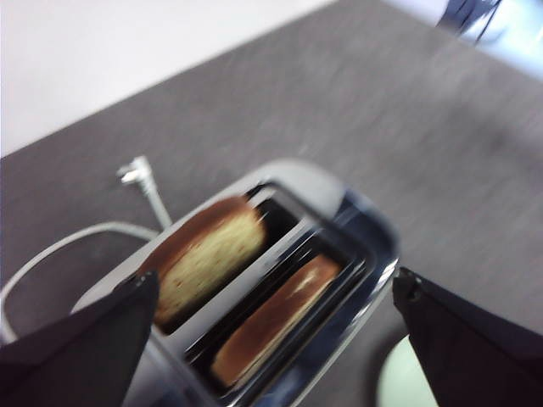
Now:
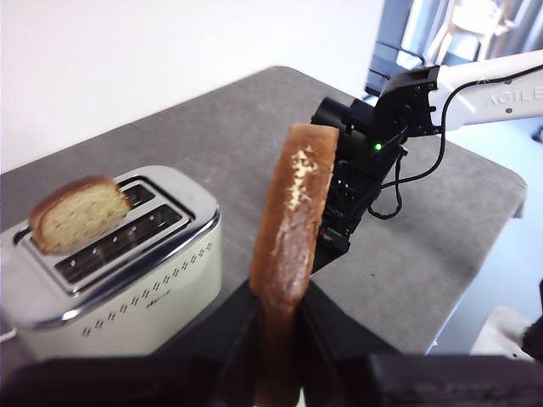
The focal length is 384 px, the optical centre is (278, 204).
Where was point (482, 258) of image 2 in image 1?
out of view
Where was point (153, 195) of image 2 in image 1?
[294, 213]
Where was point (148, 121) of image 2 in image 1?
[216, 65]
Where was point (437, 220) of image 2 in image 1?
out of view
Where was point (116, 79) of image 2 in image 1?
[181, 9]
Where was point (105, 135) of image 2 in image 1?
[166, 85]
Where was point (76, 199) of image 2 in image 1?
[206, 243]
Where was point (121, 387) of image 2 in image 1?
on the gripper
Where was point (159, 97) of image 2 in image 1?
[229, 32]
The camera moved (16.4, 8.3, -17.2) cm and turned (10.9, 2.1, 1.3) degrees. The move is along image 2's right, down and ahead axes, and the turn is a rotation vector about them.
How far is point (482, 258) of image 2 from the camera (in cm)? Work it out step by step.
Match in image 1: out of view, so can't triangulate
Depth ≈ 70.4 cm
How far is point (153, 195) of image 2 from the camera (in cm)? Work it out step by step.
Match in image 1: (294, 213)
Lens distortion: small
Without the rotation = (294, 213) rotated by (-10.9, -2.1, -1.3) degrees = (281, 287)
Shift in x = 281 - 153 = 128 px
Pixels from centre = 281 - 278 = 3 px
Depth = (focal length × move right - pixels from centre × move ahead) / shift = (384 × 16.4 - 3 × (-17.2)) / 128 = (6297.6 - (-51.6)) / 128 = 6349.2 / 128 = 49.6 cm
